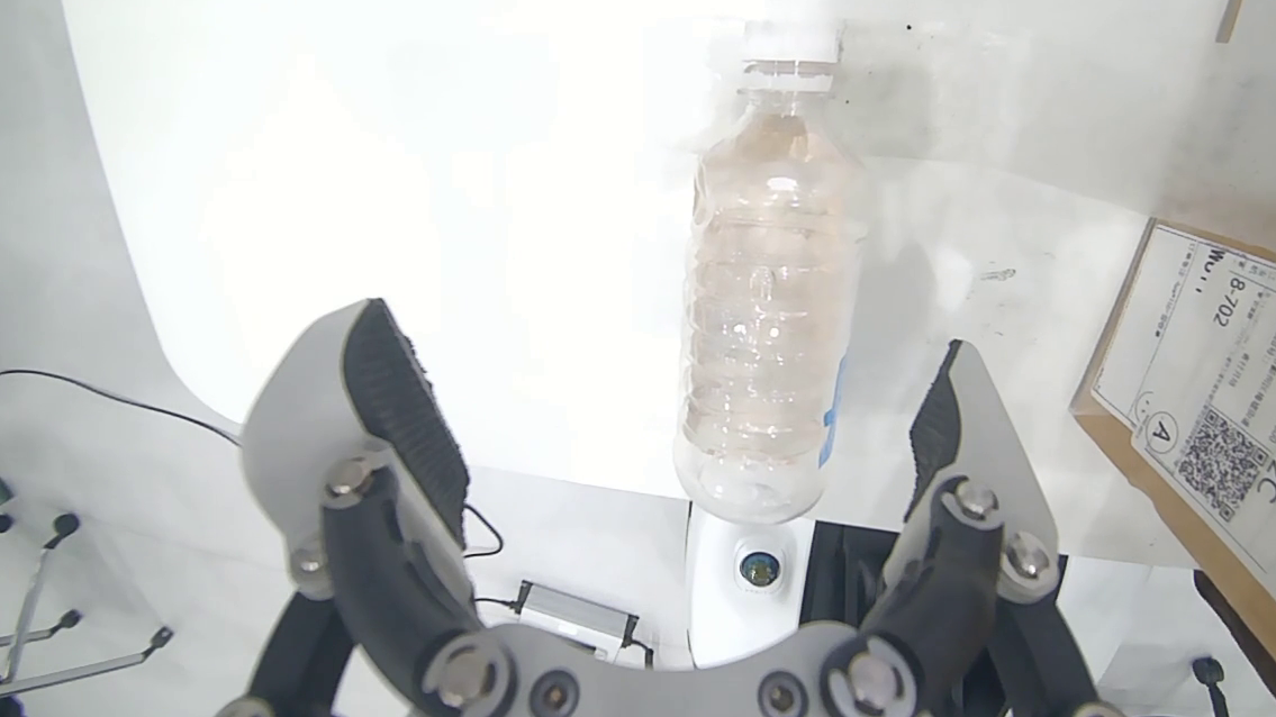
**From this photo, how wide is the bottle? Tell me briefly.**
Just about 5.9 cm.

